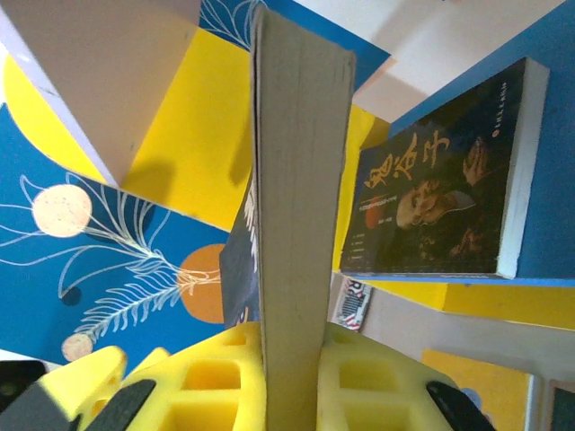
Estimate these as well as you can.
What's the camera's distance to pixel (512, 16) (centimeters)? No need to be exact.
47 centimeters

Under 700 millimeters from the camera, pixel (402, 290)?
Yes

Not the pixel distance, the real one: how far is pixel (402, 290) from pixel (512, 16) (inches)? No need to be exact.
15 inches

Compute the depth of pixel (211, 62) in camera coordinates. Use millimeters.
378 millimeters

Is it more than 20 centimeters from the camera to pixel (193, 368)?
No

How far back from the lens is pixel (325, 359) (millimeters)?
71 millimeters

